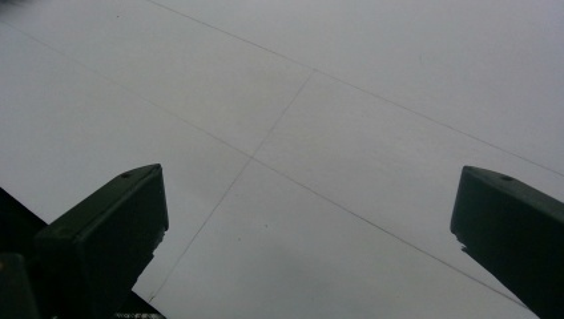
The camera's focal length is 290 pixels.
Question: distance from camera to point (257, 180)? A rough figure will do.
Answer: 20 centimetres

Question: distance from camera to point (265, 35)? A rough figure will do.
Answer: 26 centimetres

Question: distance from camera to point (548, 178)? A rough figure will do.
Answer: 19 centimetres

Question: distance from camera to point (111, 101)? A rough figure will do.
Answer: 23 centimetres

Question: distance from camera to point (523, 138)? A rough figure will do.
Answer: 20 centimetres

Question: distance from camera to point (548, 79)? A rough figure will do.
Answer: 22 centimetres

